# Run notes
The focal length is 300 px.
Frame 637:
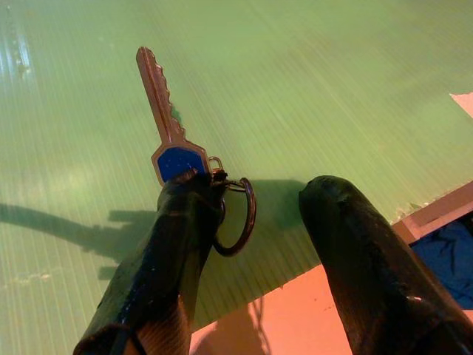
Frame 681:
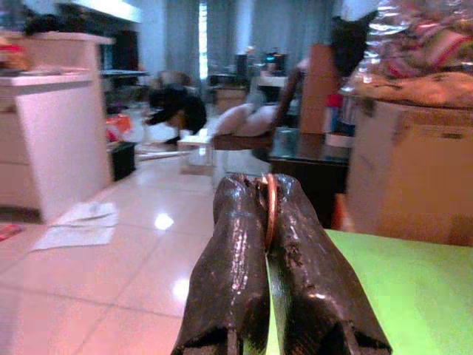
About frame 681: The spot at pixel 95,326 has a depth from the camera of 96 cm.
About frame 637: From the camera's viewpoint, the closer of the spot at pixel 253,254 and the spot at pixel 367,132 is the spot at pixel 253,254.
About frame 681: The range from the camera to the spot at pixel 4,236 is 133 cm.
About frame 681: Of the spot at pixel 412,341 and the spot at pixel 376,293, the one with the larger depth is the spot at pixel 376,293.
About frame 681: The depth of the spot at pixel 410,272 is 50 cm.
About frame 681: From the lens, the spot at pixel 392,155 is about 60 cm away.
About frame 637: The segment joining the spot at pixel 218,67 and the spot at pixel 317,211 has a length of 9 cm.
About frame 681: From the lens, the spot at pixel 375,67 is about 75 cm away.
